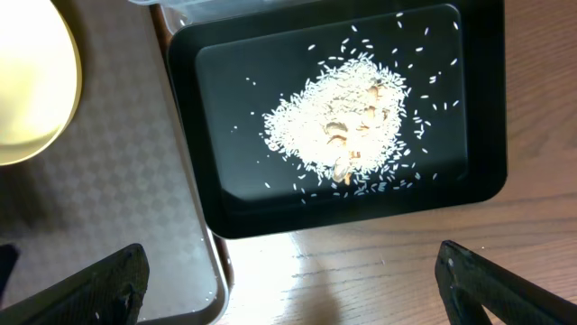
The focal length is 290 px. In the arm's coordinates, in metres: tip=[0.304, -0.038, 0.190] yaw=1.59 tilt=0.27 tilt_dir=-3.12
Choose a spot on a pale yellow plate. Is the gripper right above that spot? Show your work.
Pale yellow plate: pixel (41, 71)
Where the gripper would land: (287, 164)
Offset right in the image ~ -0.236 m
Offset up in the image ~ 0.091 m
Image right, in the arm's axes = (cos(yaw), sin(yaw)) = (cos(1.59), sin(1.59)) = (-0.019, 1.000)
Image up, in the arm's axes = (-sin(yaw), cos(yaw)) = (-1.000, -0.019)
Move = offset right * image right + offset up * image up = -0.236 * (-0.019, 1.000) + 0.091 * (-1.000, -0.019) = (-0.087, -0.238) m
New position = tip + move = (0.304, -0.038) + (-0.087, -0.238) = (0.217, -0.276) m
Length of the move = sqrt((-0.087)**2 + (-0.238)**2) = 0.253 m
Lined up (within 0.02 m)? 0.253 >= 0.02, so no
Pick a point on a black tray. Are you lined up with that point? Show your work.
Black tray: pixel (251, 46)
Where the gripper would land: (287, 164)
Offset right in the image ~ -0.034 m
Offset up in the image ~ 0.113 m
Image right, in the arm's axes = (cos(yaw), sin(yaw)) = (cos(1.59), sin(1.59)) = (-0.019, 1.000)
Image up, in the arm's axes = (-sin(yaw), cos(yaw)) = (-1.000, -0.019)
Move = offset right * image right + offset up * image up = -0.034 * (-0.019, 1.000) + 0.113 * (-1.000, -0.019) = (-0.112, -0.036) m
New position = tip + move = (0.304, -0.038) + (-0.112, -0.036) = (0.192, -0.074) m
Length of the move = sqrt((-0.112)**2 + (-0.036)**2) = 0.118 m
Lined up (within 0.02 m)? 0.118 >= 0.02, so no
